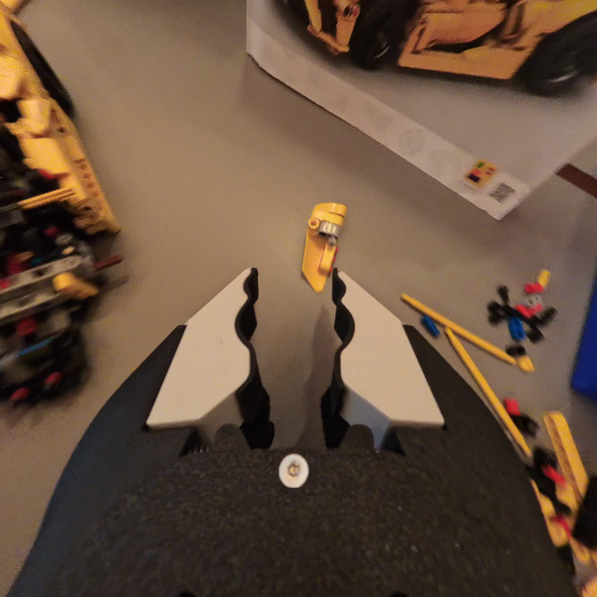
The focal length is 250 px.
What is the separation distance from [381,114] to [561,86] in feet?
0.353

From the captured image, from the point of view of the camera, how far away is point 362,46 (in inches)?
7.10

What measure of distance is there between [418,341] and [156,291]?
0.158m

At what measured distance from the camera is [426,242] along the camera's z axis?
0.196m

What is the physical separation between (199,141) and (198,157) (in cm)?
1.5

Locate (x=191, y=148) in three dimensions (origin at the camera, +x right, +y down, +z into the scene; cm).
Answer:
(-8.5, -12.0, 19.9)

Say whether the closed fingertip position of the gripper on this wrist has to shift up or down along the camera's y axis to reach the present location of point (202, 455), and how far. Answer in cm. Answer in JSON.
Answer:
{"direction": "down", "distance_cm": 4.8}

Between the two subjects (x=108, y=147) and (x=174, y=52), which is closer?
(x=108, y=147)

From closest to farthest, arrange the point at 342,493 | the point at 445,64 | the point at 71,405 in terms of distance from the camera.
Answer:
the point at 342,493 → the point at 71,405 → the point at 445,64

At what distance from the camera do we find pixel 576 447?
16.4 centimetres

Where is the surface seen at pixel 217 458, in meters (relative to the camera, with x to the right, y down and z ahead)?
(-0.017, 0.033, 0.051)

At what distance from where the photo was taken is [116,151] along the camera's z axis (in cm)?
19.2

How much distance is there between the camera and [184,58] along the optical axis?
22.4cm

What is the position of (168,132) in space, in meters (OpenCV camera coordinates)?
(-0.104, -0.133, 0.201)

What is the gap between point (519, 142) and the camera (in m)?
0.175

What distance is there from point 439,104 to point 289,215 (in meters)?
0.135

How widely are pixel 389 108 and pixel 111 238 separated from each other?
23.0 centimetres

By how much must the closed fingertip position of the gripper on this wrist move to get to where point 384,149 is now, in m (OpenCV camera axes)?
(0.076, -0.115, 0.066)

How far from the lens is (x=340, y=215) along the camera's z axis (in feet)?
0.585

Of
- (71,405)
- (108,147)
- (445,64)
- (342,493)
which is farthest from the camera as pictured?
(108,147)

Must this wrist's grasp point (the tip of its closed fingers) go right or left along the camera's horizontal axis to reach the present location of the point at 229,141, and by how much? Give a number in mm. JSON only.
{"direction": "left", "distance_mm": 56}

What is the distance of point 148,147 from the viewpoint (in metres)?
0.195

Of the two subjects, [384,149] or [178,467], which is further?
[384,149]

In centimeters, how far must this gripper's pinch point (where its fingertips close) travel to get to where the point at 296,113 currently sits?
16.1

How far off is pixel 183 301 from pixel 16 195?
96mm

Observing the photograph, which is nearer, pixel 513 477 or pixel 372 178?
pixel 513 477

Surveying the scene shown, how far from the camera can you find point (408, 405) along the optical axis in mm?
66
